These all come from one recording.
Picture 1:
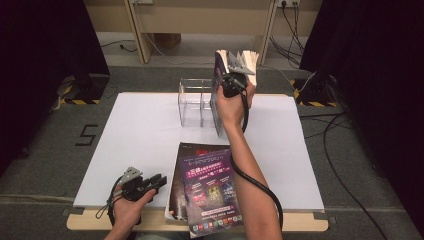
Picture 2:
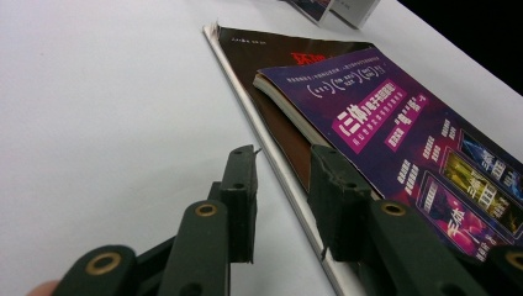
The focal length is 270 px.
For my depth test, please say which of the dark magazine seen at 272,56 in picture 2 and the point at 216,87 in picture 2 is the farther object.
The dark magazine seen at 272,56 in picture 2

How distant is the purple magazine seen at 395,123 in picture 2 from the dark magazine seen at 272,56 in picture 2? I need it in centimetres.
11.3 cm

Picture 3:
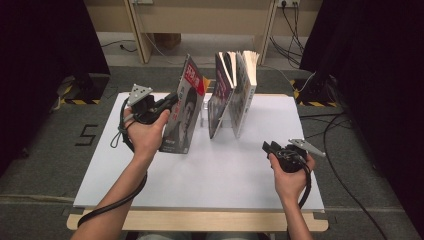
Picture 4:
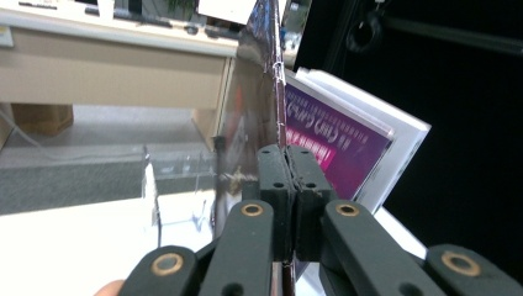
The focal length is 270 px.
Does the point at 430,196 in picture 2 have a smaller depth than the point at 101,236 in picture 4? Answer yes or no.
Yes

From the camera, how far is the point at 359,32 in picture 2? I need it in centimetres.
35.5 cm

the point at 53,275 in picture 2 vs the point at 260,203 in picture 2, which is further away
The point at 260,203 in picture 2

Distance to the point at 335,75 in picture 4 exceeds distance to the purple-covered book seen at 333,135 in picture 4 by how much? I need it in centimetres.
115.5 cm

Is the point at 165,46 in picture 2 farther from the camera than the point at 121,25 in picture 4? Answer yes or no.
No

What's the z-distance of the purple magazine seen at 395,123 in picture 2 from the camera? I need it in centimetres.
20.0 cm

